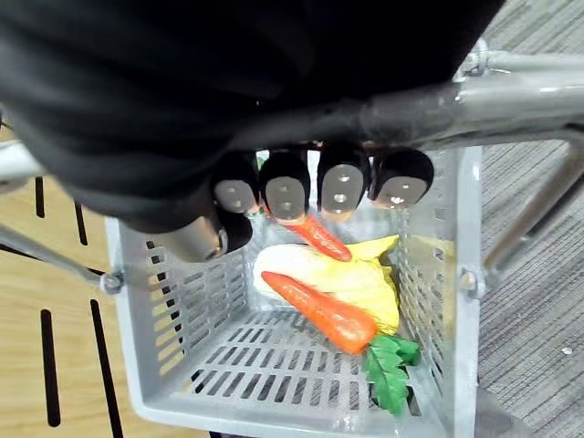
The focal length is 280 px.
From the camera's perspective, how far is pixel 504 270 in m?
0.129

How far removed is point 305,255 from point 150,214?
0.294m

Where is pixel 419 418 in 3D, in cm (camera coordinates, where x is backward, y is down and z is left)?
(-19.7, 13.5, -9.7)

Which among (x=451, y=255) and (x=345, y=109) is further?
(x=451, y=255)

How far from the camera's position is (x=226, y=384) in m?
0.255

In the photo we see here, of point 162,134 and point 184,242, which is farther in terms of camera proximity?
point 184,242

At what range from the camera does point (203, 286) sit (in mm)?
304

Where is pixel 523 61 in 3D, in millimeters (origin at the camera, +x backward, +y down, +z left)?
(-66, -41, -58)

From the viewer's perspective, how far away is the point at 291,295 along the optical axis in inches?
13.49

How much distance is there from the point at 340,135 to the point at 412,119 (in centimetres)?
1.7

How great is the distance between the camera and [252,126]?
0.238ft

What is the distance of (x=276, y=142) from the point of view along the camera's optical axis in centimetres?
7.6

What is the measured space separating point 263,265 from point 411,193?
11.76 inches

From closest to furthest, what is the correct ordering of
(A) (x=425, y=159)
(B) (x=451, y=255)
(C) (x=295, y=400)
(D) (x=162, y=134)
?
1. (D) (x=162, y=134)
2. (A) (x=425, y=159)
3. (B) (x=451, y=255)
4. (C) (x=295, y=400)

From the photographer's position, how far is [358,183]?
0.266ft

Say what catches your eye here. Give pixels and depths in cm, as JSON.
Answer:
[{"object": "basket", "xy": [183, 311], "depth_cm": 27.6}, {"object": "pale vegetable", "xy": [366, 278], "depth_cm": 32.4}]

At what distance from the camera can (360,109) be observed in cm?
6.8
